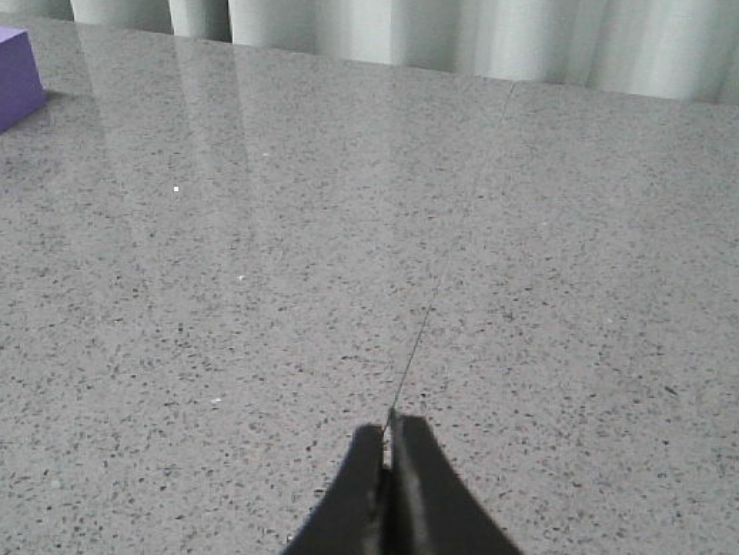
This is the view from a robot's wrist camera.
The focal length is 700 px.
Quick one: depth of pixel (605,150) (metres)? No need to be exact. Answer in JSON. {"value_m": 0.53}
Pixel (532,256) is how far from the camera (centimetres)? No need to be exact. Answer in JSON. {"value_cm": 42}
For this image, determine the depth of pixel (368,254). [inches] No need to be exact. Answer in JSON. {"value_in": 16}
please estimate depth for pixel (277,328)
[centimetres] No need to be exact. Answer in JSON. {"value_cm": 36}
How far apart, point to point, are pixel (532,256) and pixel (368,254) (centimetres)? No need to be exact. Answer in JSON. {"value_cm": 10}
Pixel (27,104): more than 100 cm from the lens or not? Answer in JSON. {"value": false}
